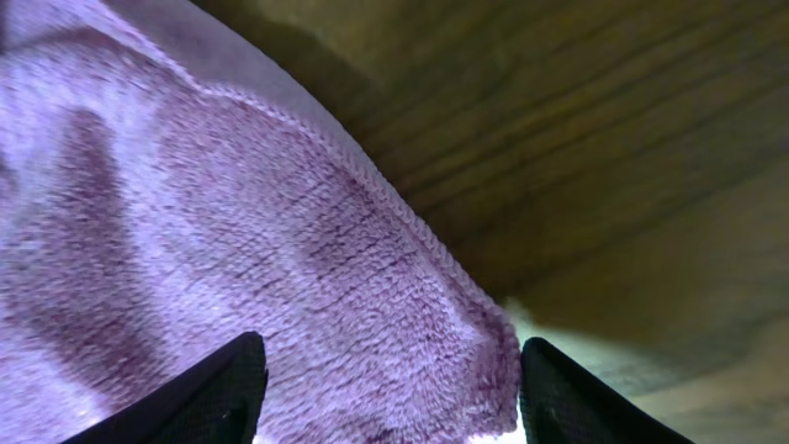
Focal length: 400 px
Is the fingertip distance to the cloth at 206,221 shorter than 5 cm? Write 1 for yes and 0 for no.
0
